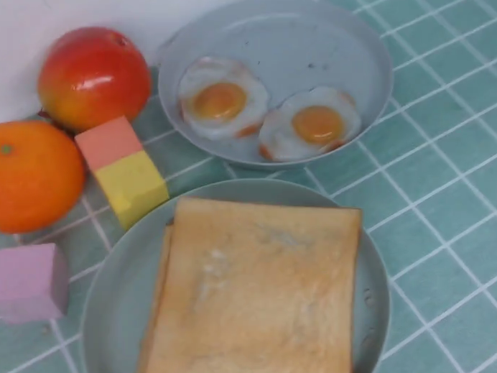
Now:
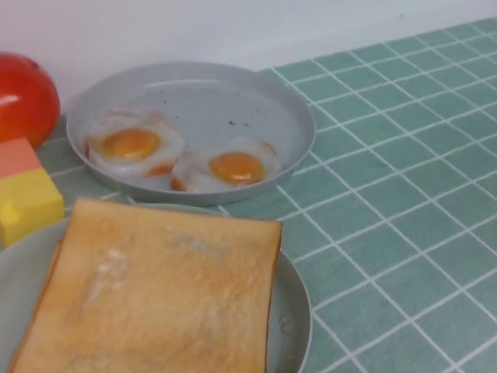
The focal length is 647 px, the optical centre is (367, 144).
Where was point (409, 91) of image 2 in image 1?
[491, 5]
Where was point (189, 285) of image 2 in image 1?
[281, 283]
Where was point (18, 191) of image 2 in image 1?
[125, 178]
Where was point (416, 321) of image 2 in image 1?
[488, 289]
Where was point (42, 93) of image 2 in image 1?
[131, 69]
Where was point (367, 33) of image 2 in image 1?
out of view
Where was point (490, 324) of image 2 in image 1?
out of view
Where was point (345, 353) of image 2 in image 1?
[422, 324]
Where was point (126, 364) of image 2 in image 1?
[235, 362]
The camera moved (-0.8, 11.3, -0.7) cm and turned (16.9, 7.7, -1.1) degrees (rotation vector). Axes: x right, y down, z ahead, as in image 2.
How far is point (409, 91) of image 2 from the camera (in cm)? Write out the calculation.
Same point in image 1: (491, 5)
Lens distortion: small
Corrected for the turn = (491, 5) rotated by (-16.9, -7.7, 1.1) degrees = (401, 200)
Disparity in y = 200 - 91 = 109 px
Pixels from centre = 200 - 144 = 56 px
Depth = (focal length * move down - pixels from centre * move ahead) / disparity = (647 * 11.3 - 56 * (-0.7)) / 109 = (7311.1 - (-39.2)) / 109 = 7350.3 / 109 = 67.4 cm
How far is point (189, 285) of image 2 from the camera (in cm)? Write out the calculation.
Same point in image 1: (281, 283)
Lens distortion: small
Corrected for the turn = (281, 283) rotated by (-16.9, -7.7, 1.1) degrees = (168, 508)
Disparity in y = 508 - 285 = 223 px
Pixels from centre = 508 - 144 = 364 px
Depth = (focal length * move down - pixels from centre * move ahead) / disparity = (647 * 11.3 - 364 * (-0.7)) / 223 = (7311.1 - (-254.8)) / 223 = 7565.9 / 223 = 33.9 cm
